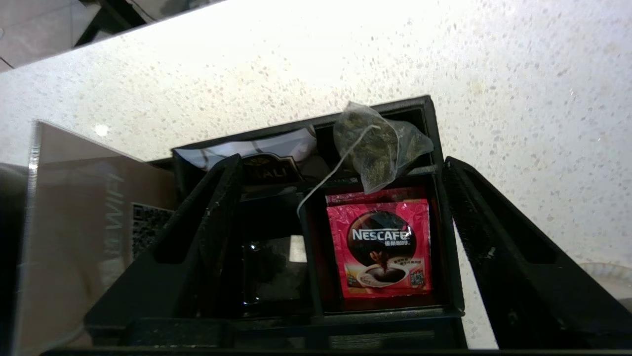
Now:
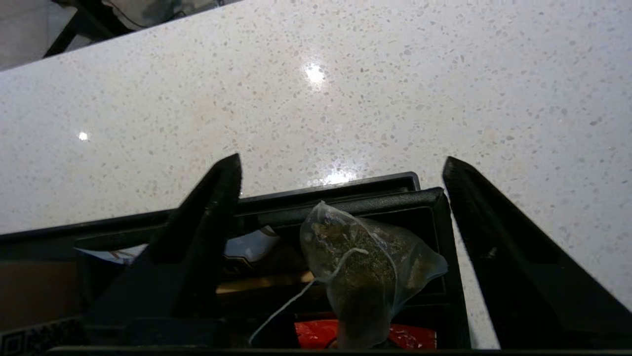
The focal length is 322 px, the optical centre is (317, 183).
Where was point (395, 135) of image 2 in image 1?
[399, 88]
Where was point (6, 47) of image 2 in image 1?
[34, 45]
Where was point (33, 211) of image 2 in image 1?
hidden
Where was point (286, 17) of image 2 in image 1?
out of view
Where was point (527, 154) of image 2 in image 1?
[506, 100]
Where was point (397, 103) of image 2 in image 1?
[401, 63]
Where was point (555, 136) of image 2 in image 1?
[529, 85]
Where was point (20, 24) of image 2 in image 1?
[46, 23]
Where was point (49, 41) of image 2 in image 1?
[74, 37]
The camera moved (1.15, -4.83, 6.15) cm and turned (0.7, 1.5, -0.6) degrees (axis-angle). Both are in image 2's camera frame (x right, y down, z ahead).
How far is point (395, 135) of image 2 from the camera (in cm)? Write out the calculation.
In image 1: (399, 88)
Lens distortion: small
Without the rotation = (399, 88) rotated by (-0.7, -1.5, 0.6) degrees = (391, 94)
Shift in y = 94 - 135 = -41 px
Pixels from centre = 94 - 183 = -89 px
Depth = (focal length * move down - pixels from centre * move ahead) / shift = (322 * (-4.83) - (-89) * 6.15) / (-41) = (-1555.26 - (-547.35)) / (-41) = -1007.91 / (-41) = 24.6 cm
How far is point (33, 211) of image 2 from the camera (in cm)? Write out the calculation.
In image 1: hidden, so can't triangulate
Depth by eye: about 26.8 cm
